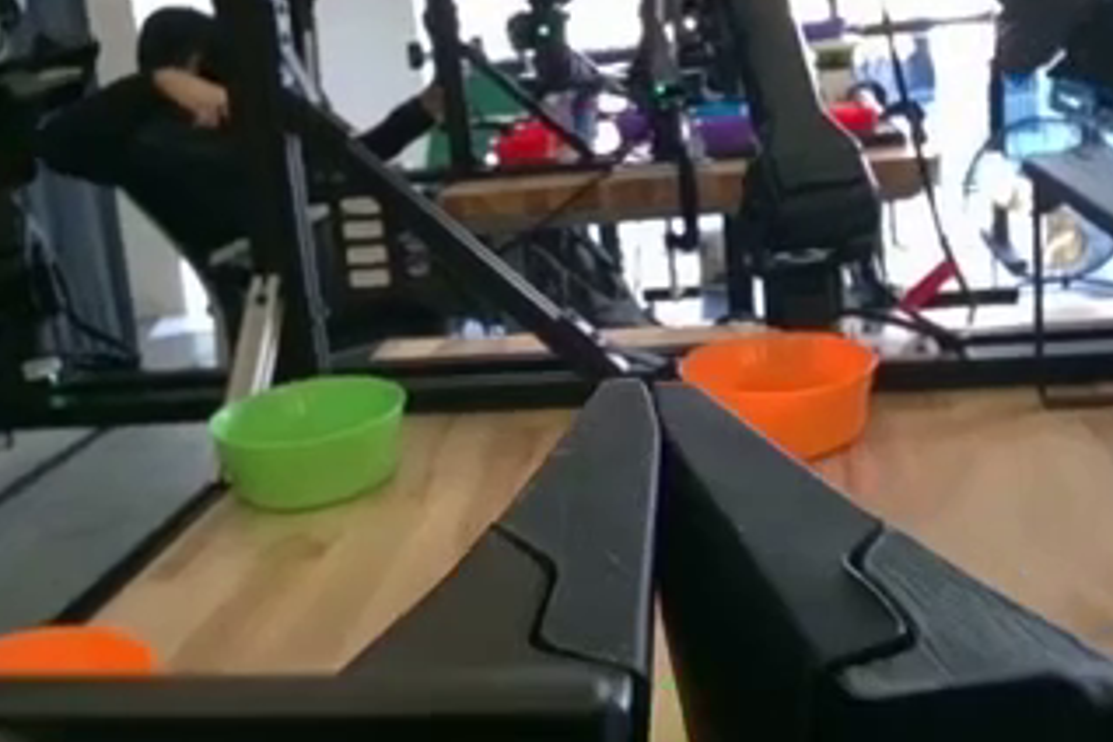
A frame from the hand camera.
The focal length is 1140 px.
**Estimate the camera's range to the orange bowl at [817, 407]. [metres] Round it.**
Approximately 0.65m.

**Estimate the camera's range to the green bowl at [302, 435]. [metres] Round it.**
Approximately 0.72m.

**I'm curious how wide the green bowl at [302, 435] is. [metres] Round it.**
Approximately 0.11m.

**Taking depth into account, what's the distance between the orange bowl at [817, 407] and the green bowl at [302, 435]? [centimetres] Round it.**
Approximately 32cm.

